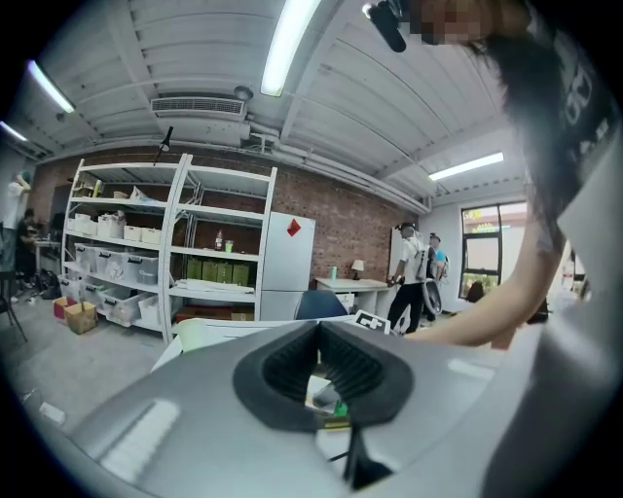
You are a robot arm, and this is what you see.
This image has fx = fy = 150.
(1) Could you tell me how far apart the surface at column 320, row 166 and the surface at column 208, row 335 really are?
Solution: 2.41 m
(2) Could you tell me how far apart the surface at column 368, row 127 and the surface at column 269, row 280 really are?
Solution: 2.29 m
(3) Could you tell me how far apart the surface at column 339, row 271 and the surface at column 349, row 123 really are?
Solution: 2.37 m
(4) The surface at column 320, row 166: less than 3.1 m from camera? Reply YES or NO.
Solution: YES
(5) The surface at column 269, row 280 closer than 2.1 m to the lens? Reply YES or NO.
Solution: YES
